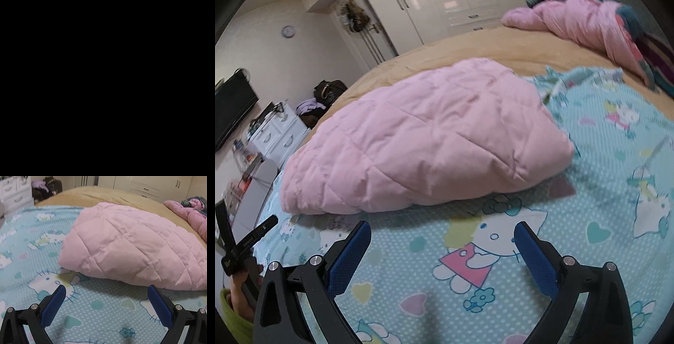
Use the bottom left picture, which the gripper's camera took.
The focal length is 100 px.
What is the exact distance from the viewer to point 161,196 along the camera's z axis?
1823 mm

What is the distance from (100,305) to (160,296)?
115 mm

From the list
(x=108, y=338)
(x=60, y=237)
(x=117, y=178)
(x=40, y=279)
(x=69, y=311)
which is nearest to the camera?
(x=108, y=338)

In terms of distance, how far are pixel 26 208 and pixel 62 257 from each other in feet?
1.71

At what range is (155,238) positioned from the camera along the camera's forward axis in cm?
18.7

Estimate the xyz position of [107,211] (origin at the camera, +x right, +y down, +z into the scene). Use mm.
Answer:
(10, -128, 242)

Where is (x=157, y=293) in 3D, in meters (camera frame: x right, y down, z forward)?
(0.054, 0.034, 0.086)

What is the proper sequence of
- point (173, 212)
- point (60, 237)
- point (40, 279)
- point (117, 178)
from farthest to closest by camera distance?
point (117, 178) → point (173, 212) → point (60, 237) → point (40, 279)

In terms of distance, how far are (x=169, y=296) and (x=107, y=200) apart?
0.68 m

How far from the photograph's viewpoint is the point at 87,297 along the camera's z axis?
174mm

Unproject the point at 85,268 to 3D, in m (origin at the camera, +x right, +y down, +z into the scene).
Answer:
(-0.032, 0.014, 0.172)

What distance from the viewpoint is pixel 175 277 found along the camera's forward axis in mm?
167

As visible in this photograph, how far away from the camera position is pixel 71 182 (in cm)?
229.5

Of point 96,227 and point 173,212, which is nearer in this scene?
point 96,227

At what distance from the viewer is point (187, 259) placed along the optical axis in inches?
7.17

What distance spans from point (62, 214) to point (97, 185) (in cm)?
232.6

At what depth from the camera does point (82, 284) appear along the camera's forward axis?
19.1 centimetres

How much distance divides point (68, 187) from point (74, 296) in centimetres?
331.8

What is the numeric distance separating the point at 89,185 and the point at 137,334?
3073 millimetres

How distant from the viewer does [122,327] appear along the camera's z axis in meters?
0.14

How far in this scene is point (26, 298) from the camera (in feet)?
0.45

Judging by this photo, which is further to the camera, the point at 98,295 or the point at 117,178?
the point at 117,178

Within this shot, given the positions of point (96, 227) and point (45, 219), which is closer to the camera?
point (96, 227)
